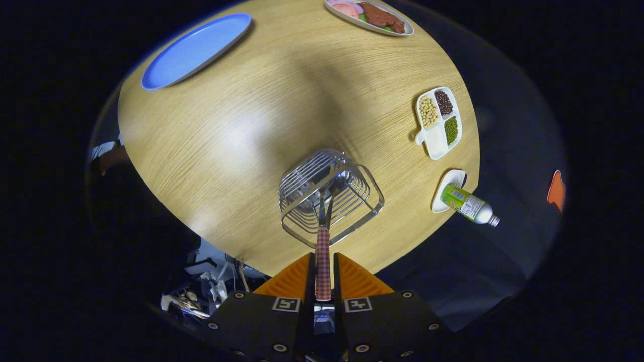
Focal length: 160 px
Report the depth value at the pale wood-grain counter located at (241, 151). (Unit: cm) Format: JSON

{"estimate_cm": 20.7}

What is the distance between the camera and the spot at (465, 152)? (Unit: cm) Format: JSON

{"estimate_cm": 31.4}

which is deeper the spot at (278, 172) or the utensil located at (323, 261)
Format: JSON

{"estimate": "spot at (278, 172)"}

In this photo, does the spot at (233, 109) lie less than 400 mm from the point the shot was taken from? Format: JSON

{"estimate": true}

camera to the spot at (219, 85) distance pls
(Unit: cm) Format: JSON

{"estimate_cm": 15.0}

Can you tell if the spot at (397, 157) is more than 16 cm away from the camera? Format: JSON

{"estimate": true}

